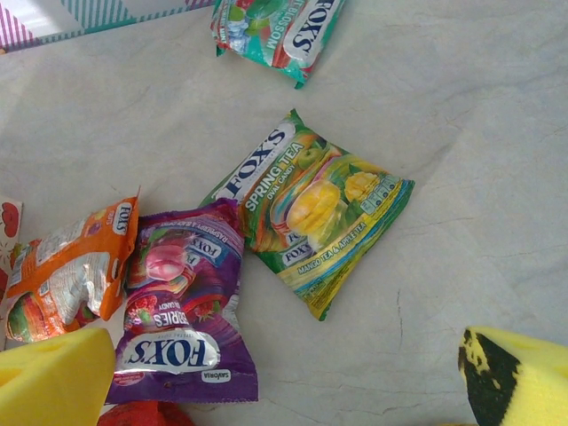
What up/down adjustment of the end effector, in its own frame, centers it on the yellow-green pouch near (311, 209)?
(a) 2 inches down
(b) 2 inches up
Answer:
a
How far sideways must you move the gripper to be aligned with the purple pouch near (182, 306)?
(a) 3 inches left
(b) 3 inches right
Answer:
a
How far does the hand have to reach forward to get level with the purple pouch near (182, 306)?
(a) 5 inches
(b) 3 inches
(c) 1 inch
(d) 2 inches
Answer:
a
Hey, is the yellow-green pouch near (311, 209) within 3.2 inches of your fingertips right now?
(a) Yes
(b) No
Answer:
b
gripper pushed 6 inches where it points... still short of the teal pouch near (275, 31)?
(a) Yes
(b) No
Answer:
a
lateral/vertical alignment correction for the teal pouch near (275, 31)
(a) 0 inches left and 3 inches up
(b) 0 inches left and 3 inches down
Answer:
a
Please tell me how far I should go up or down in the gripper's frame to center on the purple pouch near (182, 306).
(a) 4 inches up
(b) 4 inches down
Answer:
b
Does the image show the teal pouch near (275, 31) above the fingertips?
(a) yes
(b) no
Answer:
a
